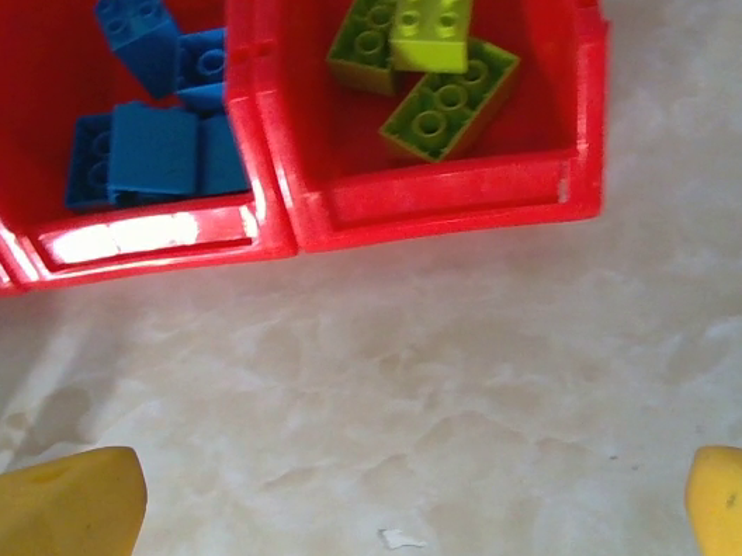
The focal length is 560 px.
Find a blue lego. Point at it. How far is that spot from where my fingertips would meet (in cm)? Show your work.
Where the fingertips would meet: at (417, 475), depth: about 9.3 cm
Blue lego: at (139, 28), depth: about 25.7 cm
Ahead = object depth - fingertip depth = 25.7 - 9.3 = 16.4 cm
Right of the fingertips: about -12.9 cm
Down from the fingertips: about -14.7 cm
Total distance = sqrt(ahead^2 + right^2 + down^2) = sqrt(16.4^2 + (-12.9)^2 + (-14.7)^2) = 25.5 cm
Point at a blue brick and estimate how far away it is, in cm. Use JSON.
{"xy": [152, 141], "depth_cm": 22.4}
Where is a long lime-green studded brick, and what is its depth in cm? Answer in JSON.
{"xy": [359, 58], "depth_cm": 26.2}
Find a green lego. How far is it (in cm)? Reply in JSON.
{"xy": [430, 32], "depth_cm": 22.8}
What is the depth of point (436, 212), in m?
0.215
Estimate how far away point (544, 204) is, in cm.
21.1
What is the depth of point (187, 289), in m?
0.255
